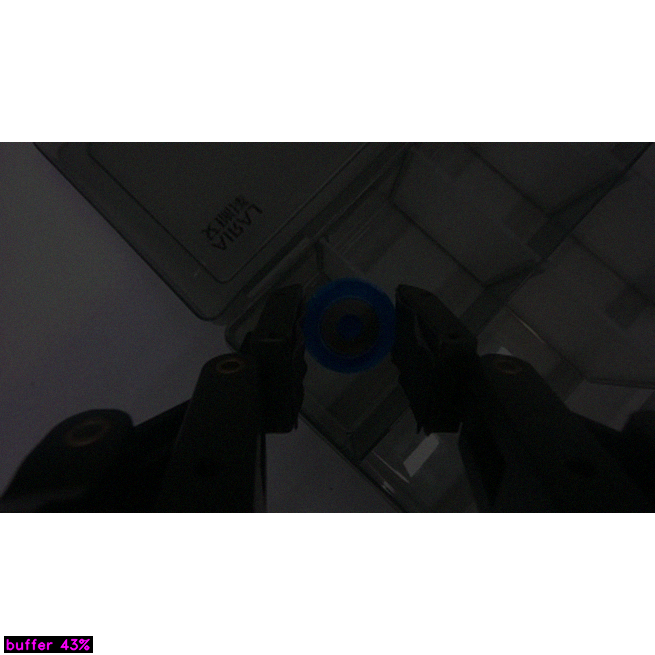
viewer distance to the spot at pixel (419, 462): 6.0 inches
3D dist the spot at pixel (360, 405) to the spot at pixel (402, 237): 3.3 inches
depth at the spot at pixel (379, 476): 6.0 inches
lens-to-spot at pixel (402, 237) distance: 6.4 inches
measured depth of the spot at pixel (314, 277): 6.3 inches
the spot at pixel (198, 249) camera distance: 5.7 inches
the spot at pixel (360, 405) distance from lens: 6.1 inches
